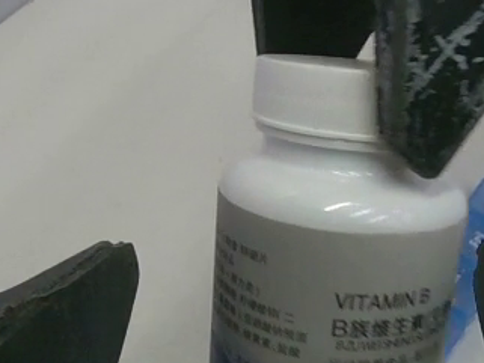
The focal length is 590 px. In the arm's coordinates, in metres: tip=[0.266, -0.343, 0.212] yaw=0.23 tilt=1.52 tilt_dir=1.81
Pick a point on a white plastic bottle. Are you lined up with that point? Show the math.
White plastic bottle: pixel (338, 246)
Going straight down, the gripper lands at: (301, 255)
Error right in the image ≈ 0.014 m
Error up in the image ≈ -0.024 m
Image right, in the arm's axes = (cos(yaw), sin(yaw)) = (cos(0.23), sin(0.23)) = (0.974, 0.228)
Image up, in the arm's axes = (-sin(yaw), cos(yaw)) = (-0.228, 0.974)
Move = error right * image right + error up * image up = 0.014 * (0.974, 0.228) + (-0.024) * (-0.228, 0.974) = (0.019, -0.020) m
Target = tip + move = (0.266, -0.343) + (0.019, -0.020) = (0.285, -0.363) m
Distance to move = sqrt(0.019^2 + (-0.020)^2) = 0.028 m
Lined up (within 0.02 m)? 0.028 >= 0.02, so no
